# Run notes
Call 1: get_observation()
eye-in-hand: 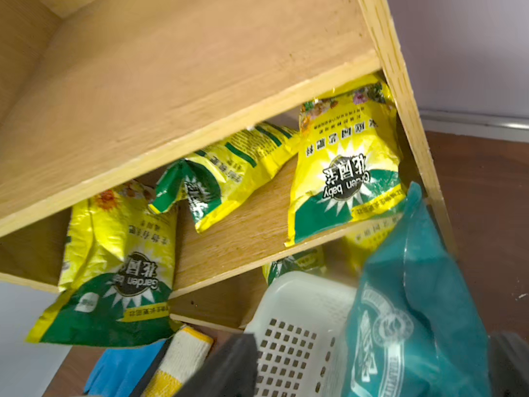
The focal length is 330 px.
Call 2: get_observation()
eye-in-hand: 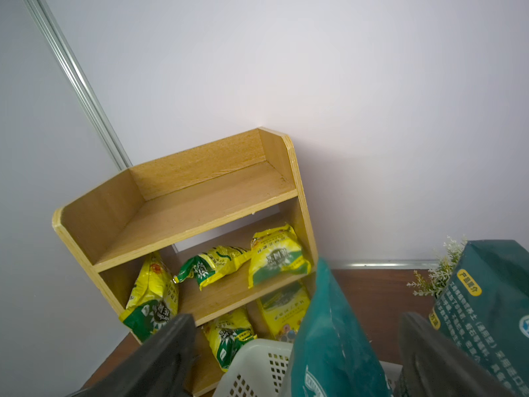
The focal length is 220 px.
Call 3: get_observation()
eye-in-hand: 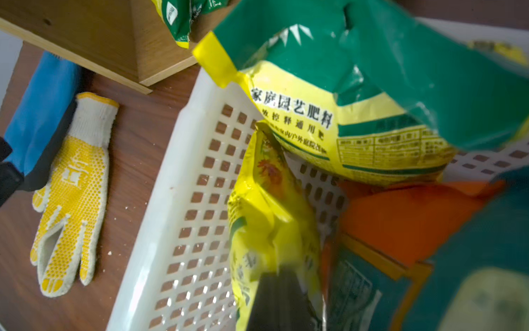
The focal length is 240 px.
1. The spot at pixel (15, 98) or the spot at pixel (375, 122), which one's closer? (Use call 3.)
The spot at pixel (375, 122).
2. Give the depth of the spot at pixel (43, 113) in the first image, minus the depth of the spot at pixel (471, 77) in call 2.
-3.7 inches.
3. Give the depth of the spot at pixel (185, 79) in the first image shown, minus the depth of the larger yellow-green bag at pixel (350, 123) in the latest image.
4.5 inches.
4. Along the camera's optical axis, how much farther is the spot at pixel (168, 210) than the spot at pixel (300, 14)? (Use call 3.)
2.3 inches.
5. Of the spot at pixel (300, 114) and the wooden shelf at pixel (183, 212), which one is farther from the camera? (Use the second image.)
The spot at pixel (300, 114).
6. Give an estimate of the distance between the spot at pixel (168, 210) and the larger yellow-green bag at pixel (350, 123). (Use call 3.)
4.2 inches.
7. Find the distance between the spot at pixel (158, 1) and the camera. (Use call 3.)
8.8 inches.
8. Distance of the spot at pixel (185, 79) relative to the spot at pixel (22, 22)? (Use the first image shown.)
9.8 inches.
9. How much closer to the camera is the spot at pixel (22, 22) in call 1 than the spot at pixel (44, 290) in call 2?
8.8 inches.
